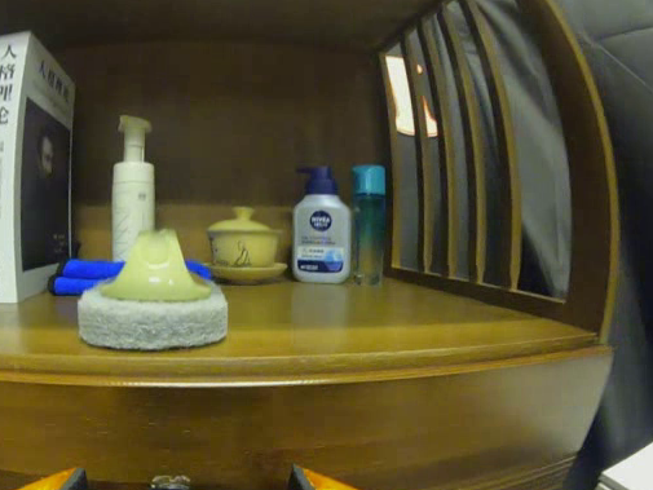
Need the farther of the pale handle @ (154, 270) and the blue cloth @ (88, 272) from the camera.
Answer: The farther one is the blue cloth.
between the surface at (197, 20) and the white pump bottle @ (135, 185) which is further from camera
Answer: The surface at (197, 20) sits farther back.
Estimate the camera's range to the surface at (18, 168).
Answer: It's 10.1 inches away.
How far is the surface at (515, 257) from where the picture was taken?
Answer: The depth is 13.1 inches.
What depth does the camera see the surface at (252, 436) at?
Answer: Approximately 6.1 inches.
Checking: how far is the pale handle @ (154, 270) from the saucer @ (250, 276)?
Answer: About 8.5 inches.
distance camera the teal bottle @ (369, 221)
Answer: I'd say 17.4 inches.
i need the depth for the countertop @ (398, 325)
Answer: I'd say 9.7 inches.
